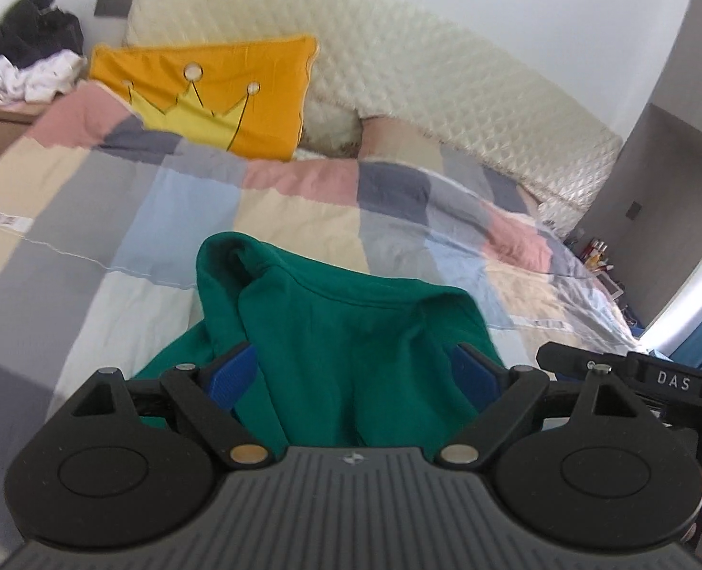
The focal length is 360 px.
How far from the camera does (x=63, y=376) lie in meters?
0.280

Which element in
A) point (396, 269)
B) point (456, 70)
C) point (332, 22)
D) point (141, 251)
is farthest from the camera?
point (456, 70)

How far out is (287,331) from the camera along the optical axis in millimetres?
342

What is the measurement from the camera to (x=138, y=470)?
5.1 cm

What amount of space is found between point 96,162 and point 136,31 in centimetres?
53.1

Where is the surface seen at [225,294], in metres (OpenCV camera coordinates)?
(-0.123, 0.010, 0.339)

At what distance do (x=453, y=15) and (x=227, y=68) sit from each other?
2.214ft

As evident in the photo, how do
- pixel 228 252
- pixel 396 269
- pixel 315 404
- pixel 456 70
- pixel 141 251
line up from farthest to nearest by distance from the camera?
pixel 456 70 → pixel 396 269 → pixel 141 251 → pixel 228 252 → pixel 315 404

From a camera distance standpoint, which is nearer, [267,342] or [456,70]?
[267,342]

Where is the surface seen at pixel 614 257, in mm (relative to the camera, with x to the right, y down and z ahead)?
(1322, -119, 1455)

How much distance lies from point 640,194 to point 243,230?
1700 millimetres

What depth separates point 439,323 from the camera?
0.451m

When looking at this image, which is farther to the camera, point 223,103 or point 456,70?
point 456,70

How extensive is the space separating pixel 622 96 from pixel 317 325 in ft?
4.904

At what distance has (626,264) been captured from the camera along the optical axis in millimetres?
1384

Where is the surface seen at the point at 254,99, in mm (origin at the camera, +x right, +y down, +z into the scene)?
(-228, -429, 740)

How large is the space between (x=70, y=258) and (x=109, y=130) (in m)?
0.339

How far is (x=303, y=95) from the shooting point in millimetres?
808

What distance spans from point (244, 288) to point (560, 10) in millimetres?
1296

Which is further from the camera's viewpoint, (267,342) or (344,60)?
(344,60)

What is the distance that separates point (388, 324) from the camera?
1.397ft

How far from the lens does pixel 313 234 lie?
2.026 feet

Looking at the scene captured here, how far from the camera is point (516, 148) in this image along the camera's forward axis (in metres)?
1.044
